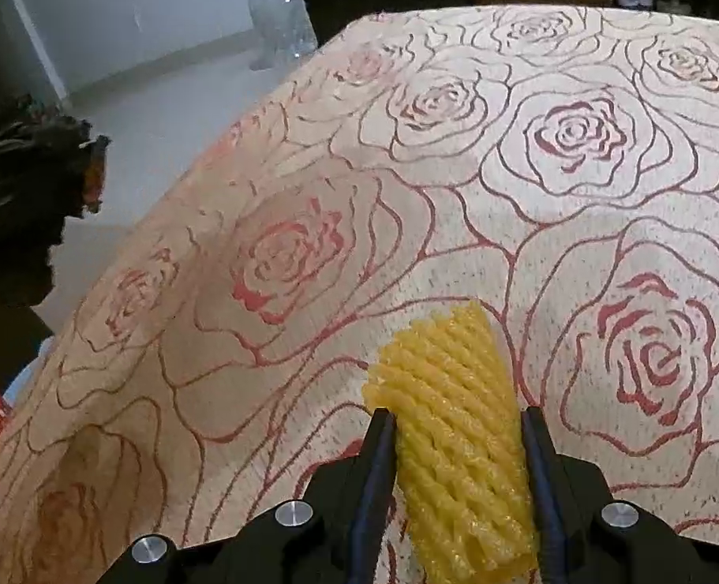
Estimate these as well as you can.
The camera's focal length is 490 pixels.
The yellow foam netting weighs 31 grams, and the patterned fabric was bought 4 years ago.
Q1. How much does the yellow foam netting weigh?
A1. The yellow foam netting weighs 31 grams.

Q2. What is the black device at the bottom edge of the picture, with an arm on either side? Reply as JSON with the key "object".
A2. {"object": "gripper"}

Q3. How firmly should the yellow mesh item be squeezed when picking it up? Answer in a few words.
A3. Gently, so it isn't crushed.

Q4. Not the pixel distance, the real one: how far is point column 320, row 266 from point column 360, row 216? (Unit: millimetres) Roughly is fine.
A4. Around 35 millimeters.

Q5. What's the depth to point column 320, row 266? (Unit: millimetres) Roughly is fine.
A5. It's roughly 225 millimeters from the lens.

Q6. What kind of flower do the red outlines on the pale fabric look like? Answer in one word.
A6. Rose

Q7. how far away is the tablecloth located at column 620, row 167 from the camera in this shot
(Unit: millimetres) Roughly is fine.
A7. Maybe 209 millimeters.

